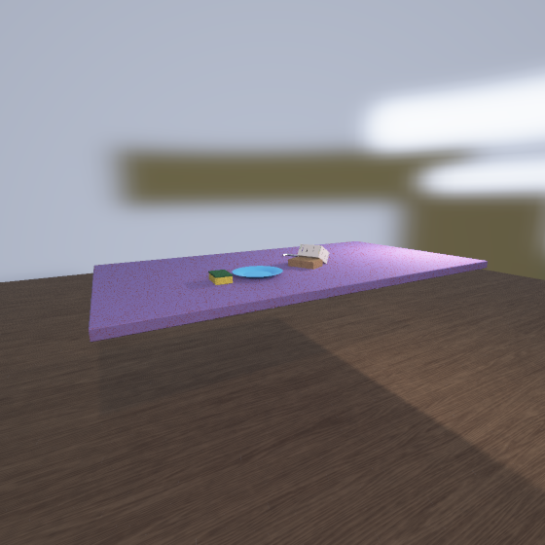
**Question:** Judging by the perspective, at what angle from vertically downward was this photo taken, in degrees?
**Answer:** 77

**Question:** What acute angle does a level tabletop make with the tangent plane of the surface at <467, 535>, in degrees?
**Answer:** 0

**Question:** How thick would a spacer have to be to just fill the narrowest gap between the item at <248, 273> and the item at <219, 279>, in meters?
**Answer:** 0.024

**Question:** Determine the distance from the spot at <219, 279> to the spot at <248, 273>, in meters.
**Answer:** 0.155

